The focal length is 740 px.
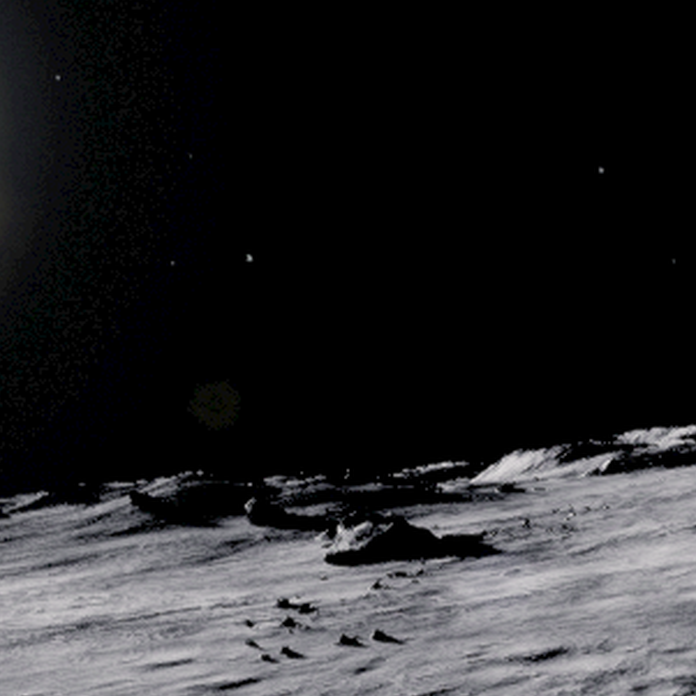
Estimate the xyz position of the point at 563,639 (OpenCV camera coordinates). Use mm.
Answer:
(4086, 5636, 13303)

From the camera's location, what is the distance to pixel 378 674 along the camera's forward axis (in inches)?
479

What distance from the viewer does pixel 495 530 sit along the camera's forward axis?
139 ft

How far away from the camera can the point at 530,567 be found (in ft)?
84.6

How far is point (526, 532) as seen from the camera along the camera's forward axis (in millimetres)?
38759

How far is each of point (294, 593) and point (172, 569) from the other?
20532 mm

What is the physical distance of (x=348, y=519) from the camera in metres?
41.3

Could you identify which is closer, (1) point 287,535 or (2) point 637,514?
(2) point 637,514

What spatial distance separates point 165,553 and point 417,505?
1187 inches

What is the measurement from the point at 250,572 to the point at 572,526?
57.5ft

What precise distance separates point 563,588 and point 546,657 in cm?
785

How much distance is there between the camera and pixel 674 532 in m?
30.2

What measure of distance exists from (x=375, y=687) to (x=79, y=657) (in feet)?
29.6

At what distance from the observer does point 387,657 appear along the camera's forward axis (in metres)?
13.3

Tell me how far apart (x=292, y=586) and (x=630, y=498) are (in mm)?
34528

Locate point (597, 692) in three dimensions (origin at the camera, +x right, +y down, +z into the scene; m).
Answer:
(3.54, 4.94, 9.78)

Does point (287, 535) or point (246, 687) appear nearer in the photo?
point (246, 687)

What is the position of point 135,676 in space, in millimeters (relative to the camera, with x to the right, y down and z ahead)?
(-4343, 6779, 14007)

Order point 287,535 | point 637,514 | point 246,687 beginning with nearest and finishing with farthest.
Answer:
1. point 246,687
2. point 637,514
3. point 287,535

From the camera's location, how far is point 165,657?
15.6 meters

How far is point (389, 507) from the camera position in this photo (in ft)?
250

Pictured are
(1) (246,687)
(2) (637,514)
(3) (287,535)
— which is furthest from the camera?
(3) (287,535)
